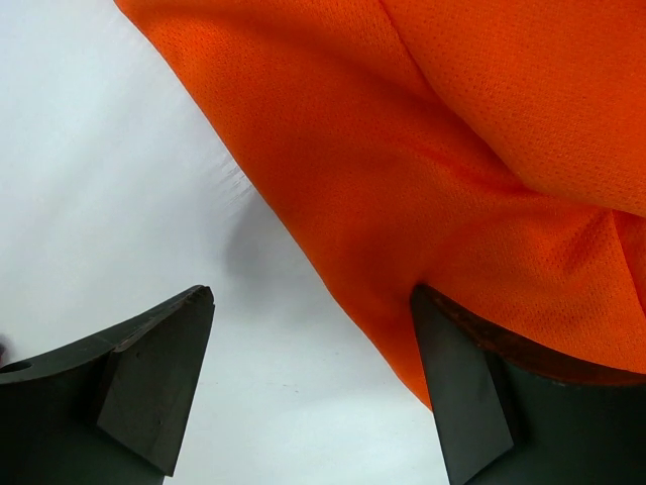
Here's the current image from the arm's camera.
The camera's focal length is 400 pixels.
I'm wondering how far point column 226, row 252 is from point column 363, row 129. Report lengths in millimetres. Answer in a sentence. It comes to 76 millimeters.
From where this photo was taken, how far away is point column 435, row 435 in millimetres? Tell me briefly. Looks like 190 millimeters.
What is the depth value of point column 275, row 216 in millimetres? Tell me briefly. About 146 millimeters.
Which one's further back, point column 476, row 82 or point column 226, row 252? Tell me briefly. Point column 226, row 252, I'd say.
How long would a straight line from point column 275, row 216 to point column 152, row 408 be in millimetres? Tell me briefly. 74 millimeters
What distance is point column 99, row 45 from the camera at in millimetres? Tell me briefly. About 127 millimeters.
